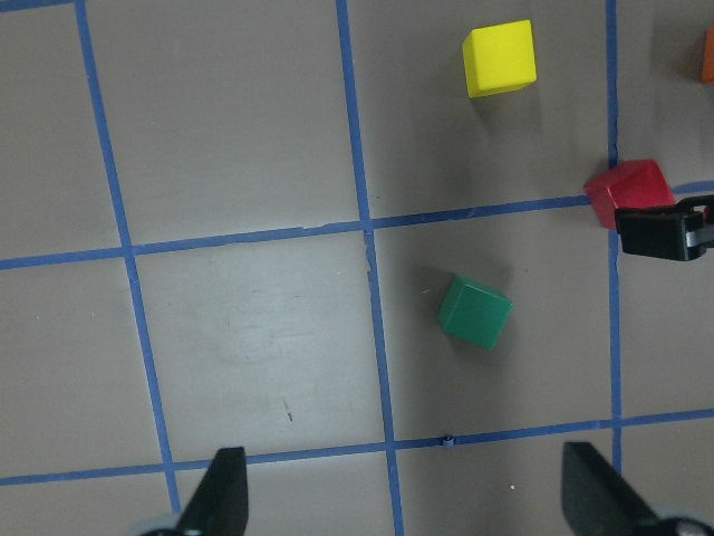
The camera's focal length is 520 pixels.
State how much farther from the camera the spot at pixel x=302, y=465 is than the spot at pixel x=681, y=55. (Unit: cm) Just the number.
8.1
From the camera, how far is the spot at pixel x=161, y=337 (cm)? Just the number.
52.7
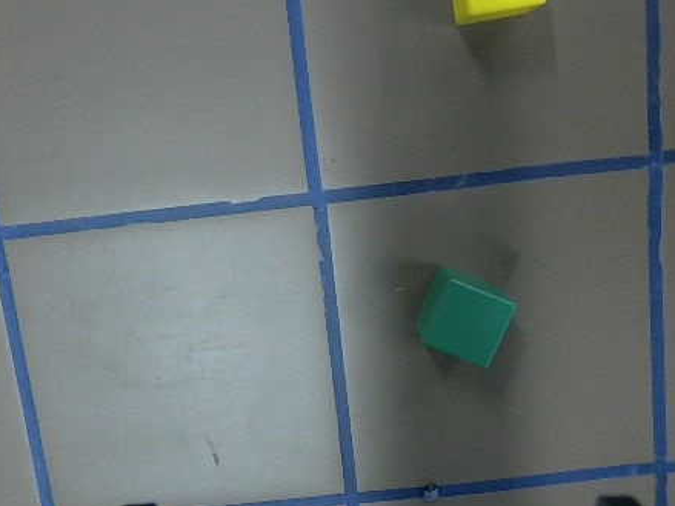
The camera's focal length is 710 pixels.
From the camera, how far is the spot at pixel x=511, y=31 (cm)? Just the number.
49.2
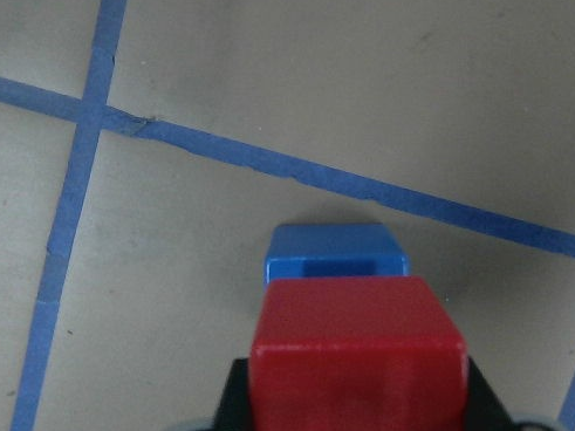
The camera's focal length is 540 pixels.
From the camera, how far is the spot at pixel x=191, y=9 (cm)? Just the number.
21.7
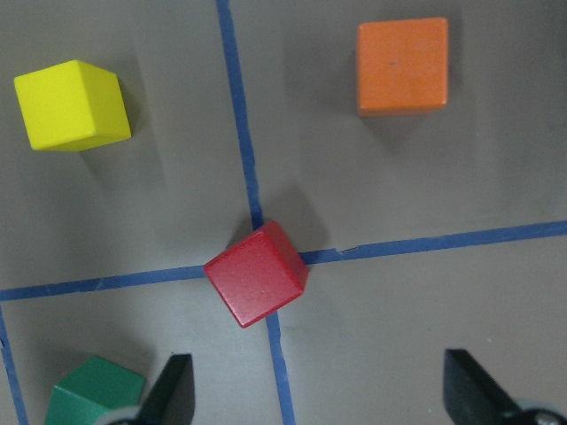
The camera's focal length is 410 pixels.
From the camera, how far is the spot at pixel x=550, y=181 (cm)? Just the number.
27.6
